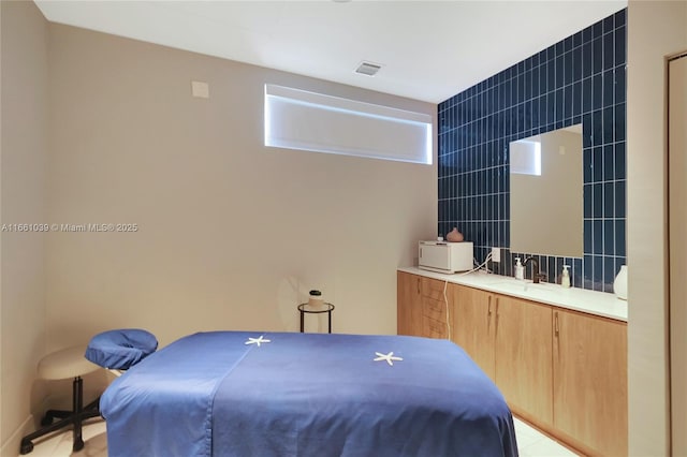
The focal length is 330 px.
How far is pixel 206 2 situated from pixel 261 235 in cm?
166

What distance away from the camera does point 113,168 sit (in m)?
2.35

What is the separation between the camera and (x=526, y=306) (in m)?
2.13

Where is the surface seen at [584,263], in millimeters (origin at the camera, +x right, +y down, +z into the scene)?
(1682, 243, 2279)

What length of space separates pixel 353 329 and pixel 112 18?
306cm

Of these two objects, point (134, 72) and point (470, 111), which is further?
point (470, 111)

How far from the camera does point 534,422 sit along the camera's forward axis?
2.16m

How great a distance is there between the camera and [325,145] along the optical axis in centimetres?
308

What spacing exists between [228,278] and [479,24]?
2.62 m

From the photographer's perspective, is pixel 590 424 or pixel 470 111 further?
pixel 470 111

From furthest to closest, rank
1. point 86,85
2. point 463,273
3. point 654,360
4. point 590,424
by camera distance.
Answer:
point 463,273 > point 86,85 > point 590,424 > point 654,360

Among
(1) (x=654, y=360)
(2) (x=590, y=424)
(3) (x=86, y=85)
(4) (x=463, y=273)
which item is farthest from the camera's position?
(4) (x=463, y=273)

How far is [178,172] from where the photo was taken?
254 centimetres

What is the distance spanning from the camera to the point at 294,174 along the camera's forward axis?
2.93m

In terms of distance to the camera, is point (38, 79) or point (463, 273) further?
point (463, 273)

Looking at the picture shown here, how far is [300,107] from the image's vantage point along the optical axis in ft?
9.78

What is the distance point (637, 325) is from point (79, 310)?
123 inches

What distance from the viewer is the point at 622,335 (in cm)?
164

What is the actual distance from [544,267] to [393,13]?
215cm

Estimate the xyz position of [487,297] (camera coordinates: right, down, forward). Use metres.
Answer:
(1.06, 0.51, 2.39)

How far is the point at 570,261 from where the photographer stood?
7.80 feet

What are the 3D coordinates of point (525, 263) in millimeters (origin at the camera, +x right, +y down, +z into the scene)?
(1492, 286, 2678)

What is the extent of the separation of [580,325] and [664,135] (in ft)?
3.67
